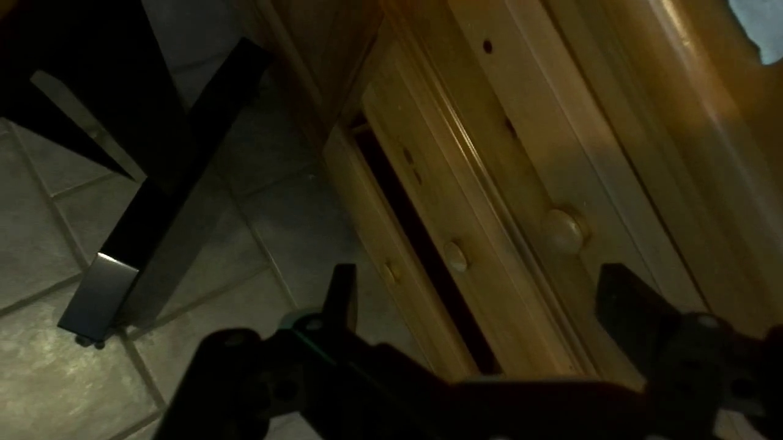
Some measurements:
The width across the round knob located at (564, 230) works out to 43 mm.
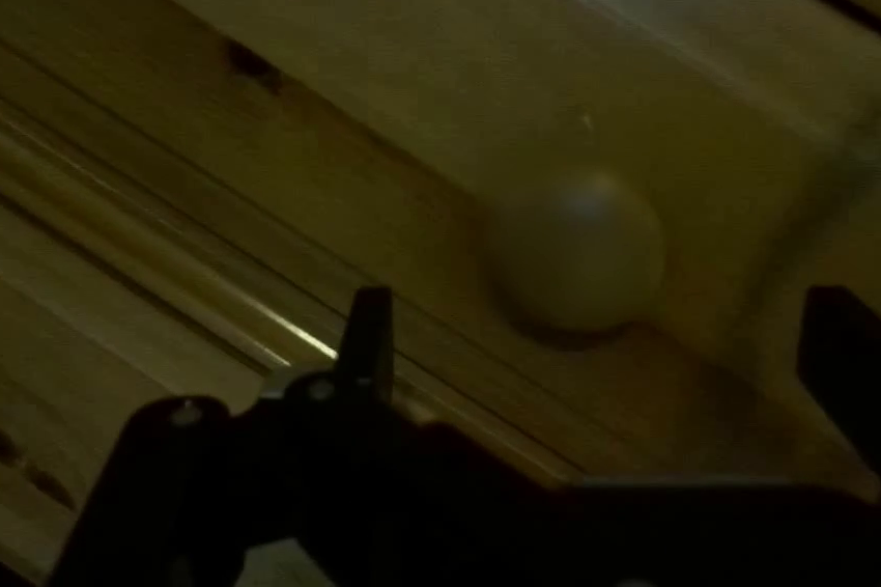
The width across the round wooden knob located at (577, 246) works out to 47 mm.
